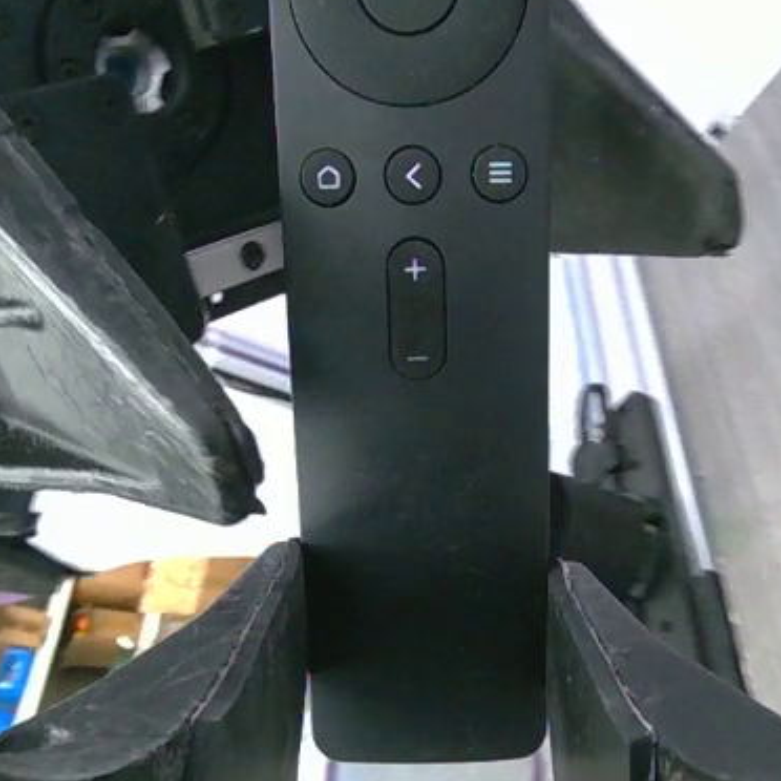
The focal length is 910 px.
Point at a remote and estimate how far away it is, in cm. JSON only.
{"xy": [412, 85], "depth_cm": 12.2}
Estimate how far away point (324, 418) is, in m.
0.133
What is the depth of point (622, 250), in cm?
16.6
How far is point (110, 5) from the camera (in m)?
0.161
